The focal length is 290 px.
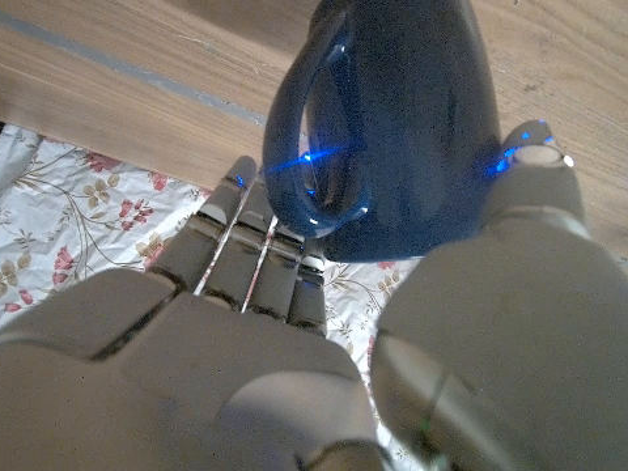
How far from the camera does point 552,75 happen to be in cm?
22.3

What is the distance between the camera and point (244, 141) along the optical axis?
36.1 centimetres

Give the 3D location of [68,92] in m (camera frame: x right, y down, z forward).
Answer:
(-0.290, -0.156, 0.327)

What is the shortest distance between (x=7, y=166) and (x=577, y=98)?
2.306ft

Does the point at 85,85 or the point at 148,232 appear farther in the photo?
the point at 148,232

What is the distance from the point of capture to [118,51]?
10.24 inches

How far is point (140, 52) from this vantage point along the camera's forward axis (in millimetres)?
258

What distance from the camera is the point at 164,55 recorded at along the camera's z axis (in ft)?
0.84

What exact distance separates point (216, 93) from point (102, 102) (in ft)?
0.53

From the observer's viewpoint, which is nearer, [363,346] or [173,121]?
[173,121]

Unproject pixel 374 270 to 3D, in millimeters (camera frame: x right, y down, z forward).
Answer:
(123, 67, 616)

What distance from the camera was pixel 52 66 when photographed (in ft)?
0.96

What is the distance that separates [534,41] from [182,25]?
0.25 metres

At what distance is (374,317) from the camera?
58.6 cm

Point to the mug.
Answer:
(389,118)

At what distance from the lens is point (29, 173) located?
43.7 cm

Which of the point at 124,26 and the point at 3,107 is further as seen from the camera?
the point at 3,107

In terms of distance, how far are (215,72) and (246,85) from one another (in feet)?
0.10
